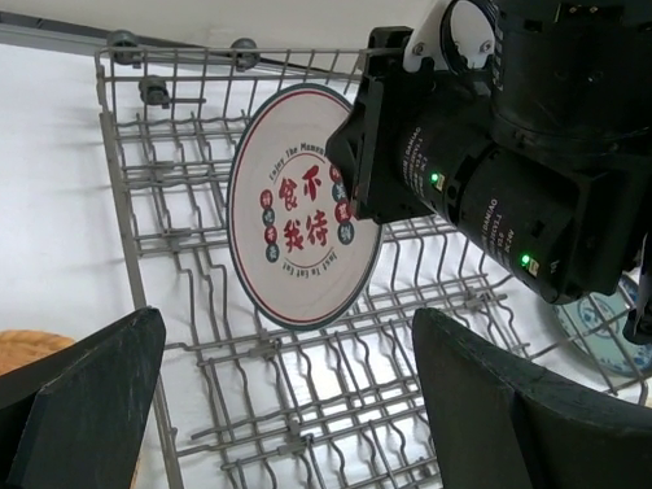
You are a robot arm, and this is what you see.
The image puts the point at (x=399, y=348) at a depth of 47.5 cm.
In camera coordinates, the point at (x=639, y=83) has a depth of 15.0 cm.
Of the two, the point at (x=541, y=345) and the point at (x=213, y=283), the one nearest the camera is the point at (x=213, y=283).
